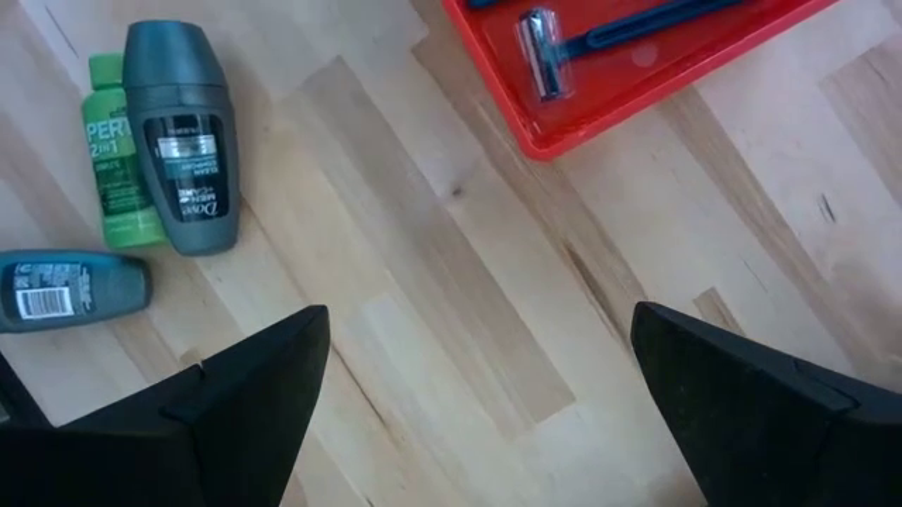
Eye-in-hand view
Input: After a vertical flip (top swapped with bottom), which half of the image would the green tube be in, left or right?
Output: Left
Input: Were the photo reflected across its vertical midline, where would the green tube end up, right or left?
Output: Right
